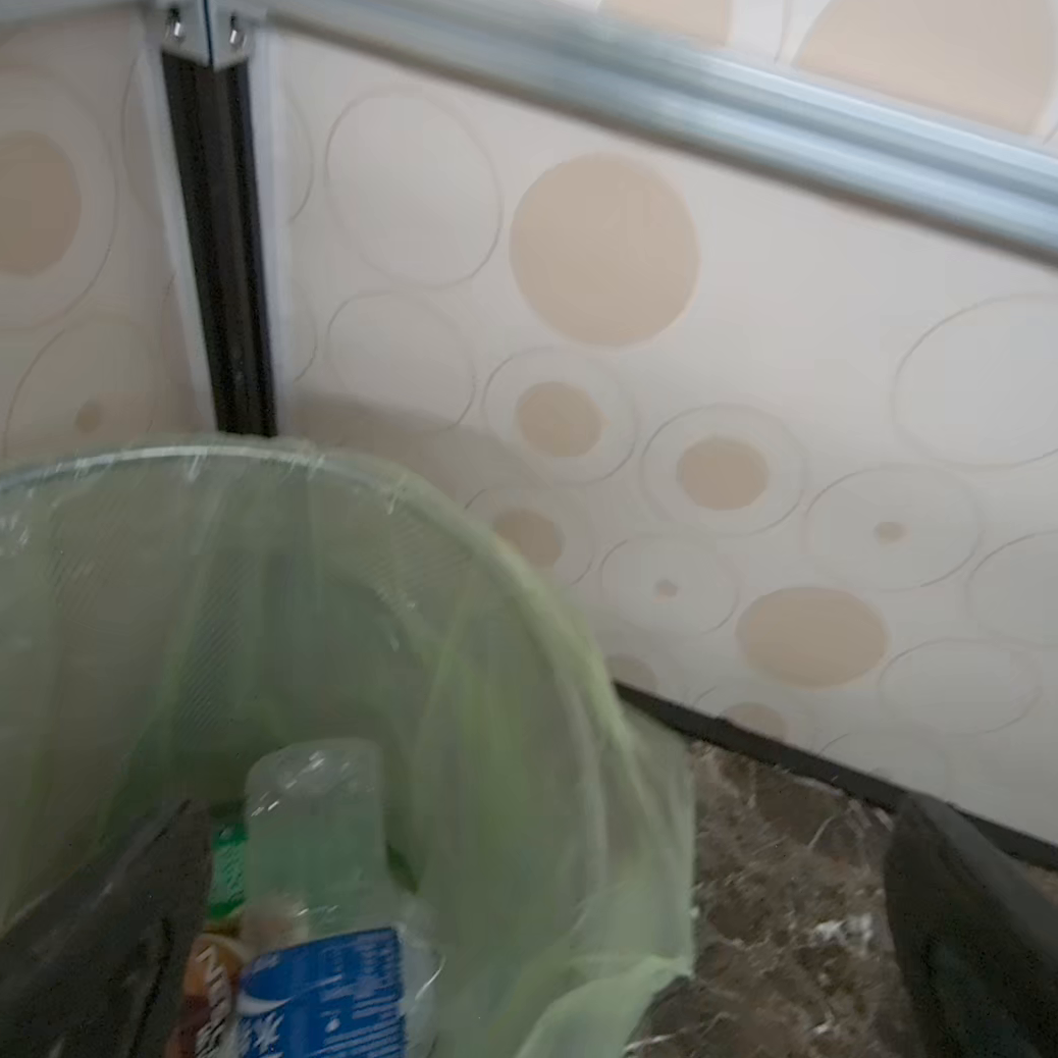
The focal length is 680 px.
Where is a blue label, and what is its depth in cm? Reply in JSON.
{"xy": [319, 1002], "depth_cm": 29.1}
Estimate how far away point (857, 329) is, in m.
0.367
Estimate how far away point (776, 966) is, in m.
0.440
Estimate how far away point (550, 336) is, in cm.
41.6
